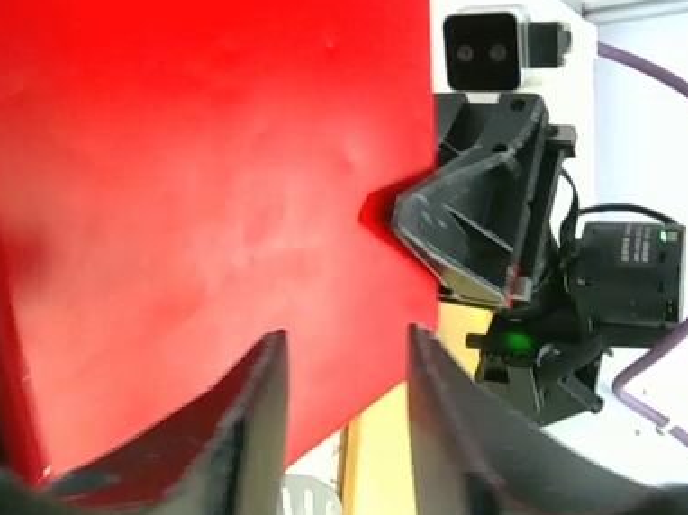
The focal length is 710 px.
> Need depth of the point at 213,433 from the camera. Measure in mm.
89 millimeters
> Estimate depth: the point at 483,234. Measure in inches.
11.7 inches
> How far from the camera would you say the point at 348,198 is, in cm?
24.1 centimeters
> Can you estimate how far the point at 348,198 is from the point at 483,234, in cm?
8.1 centimeters
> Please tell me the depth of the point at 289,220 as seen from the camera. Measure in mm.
220 millimeters
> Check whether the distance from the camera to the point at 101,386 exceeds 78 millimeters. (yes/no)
Yes
